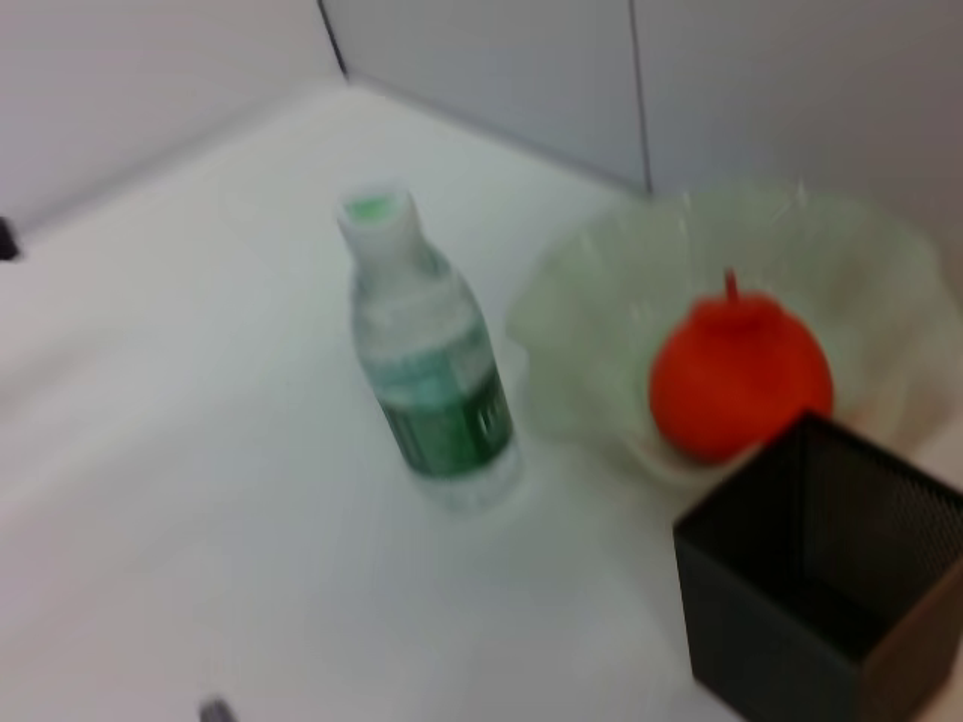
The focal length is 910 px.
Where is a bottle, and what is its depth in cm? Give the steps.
Location: (423, 346)
Endpoints: (367, 374), (484, 321)
Size in pixels = √((484 - 367)² + (374 - 321)²) = 128 px
Physical size ≈ 5.7 cm
Depth = focal length · physical size / size in pixels = 910 · 5.7 / 128 = 40.5 cm
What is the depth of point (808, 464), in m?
0.340
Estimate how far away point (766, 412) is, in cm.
41.2
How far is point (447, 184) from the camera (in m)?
0.710
